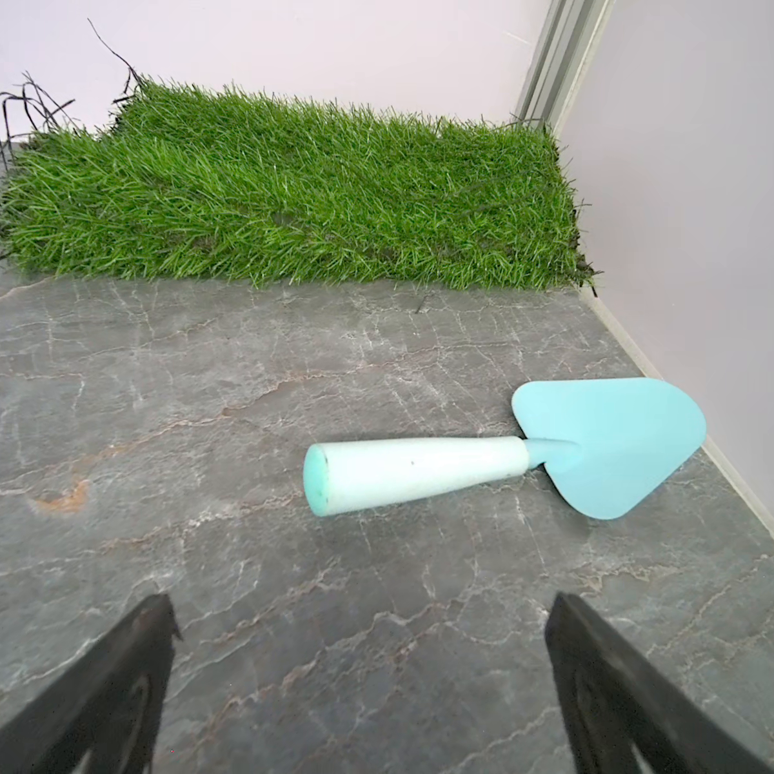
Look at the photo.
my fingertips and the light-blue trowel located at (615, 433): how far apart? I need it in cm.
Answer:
17.6
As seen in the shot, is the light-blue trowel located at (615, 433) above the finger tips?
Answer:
yes
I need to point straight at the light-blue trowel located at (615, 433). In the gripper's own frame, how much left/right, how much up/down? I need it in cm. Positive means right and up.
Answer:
[12.6, -3.2]
